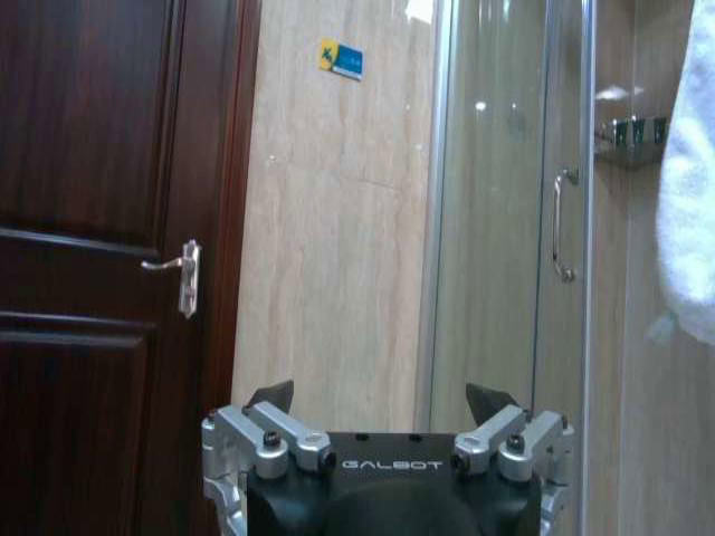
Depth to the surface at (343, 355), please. 0.991 metres
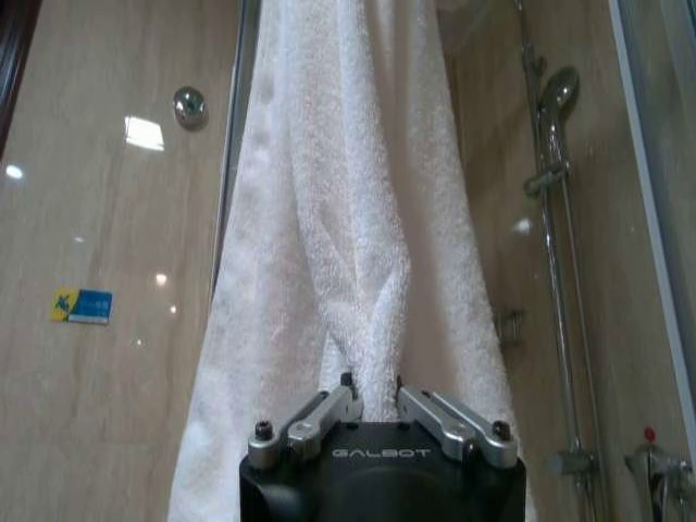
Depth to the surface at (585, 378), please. 0.891 metres
